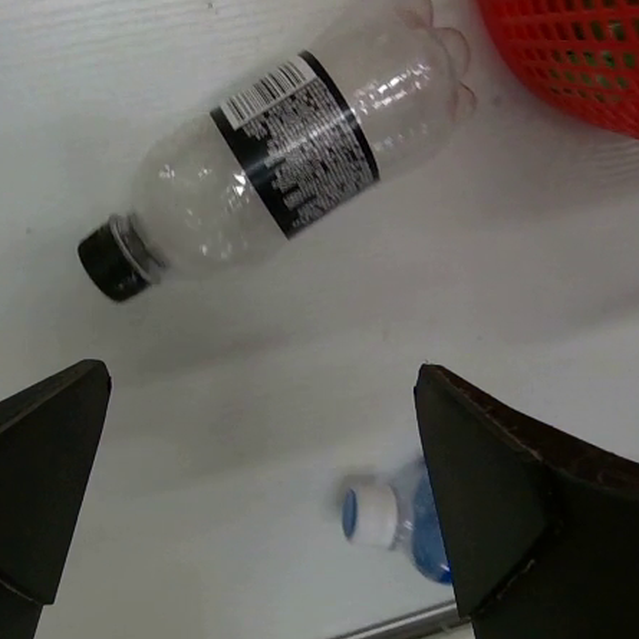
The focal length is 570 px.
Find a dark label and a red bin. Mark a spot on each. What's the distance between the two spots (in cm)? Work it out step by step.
Dark label: at (292, 131), depth ≈ 18.5 cm
Red bin: at (636, 48), depth ≈ 16.4 cm
Offset in the image plane ≈ 10.3 cm
Depth offset = 18.5 − 16.4 = 2.1 cm
Straight-line distance = √(offset in the image plane² + depth offset²) = √(10.3² + 2.1²) = 10.5 cm
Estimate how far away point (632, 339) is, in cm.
31.3
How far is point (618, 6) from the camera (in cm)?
16.0
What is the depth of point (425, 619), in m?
0.367
